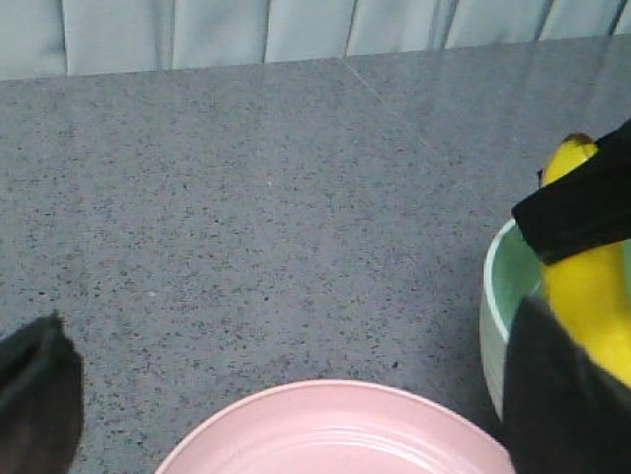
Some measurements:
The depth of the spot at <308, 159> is 0.578 m.
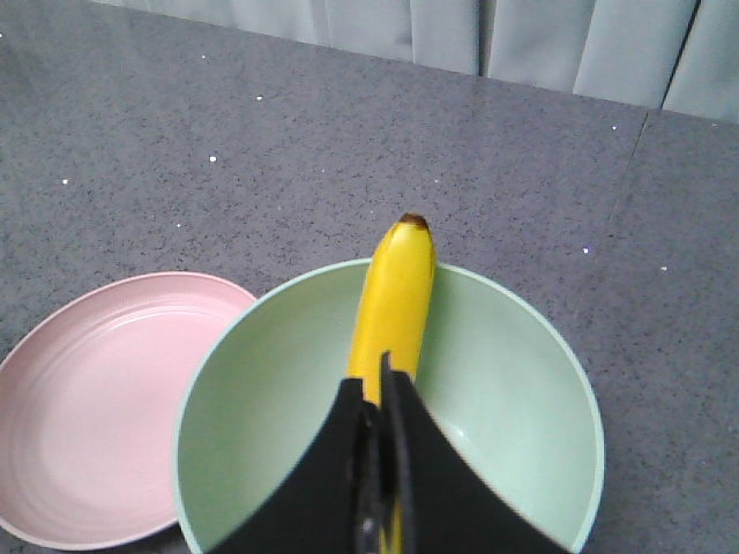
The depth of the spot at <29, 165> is 0.597 m.
